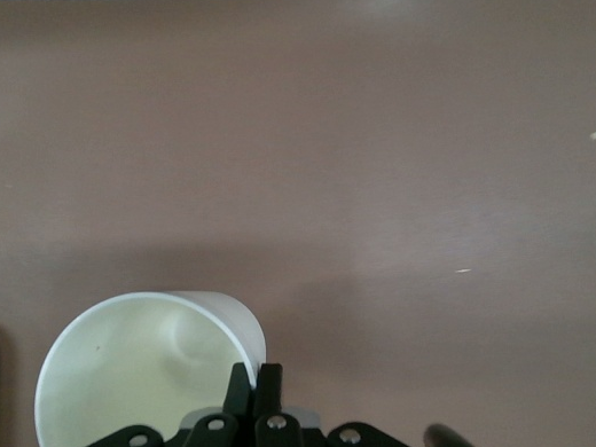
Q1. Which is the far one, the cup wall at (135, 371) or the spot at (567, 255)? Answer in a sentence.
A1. The spot at (567, 255) is the more distant one.

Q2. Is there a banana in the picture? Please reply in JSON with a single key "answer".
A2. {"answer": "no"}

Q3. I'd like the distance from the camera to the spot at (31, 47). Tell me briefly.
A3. 31.6 centimeters.

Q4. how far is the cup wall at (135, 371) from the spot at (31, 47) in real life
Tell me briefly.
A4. Best guess: 26.2 centimeters.

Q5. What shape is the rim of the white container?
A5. Round, like a circle

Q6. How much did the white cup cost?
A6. Can't tell from the photo

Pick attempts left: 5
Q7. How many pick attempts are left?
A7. 5 pick attempts

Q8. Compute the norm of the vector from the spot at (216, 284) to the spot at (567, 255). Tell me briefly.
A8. Best guess: 23.4 centimeters.

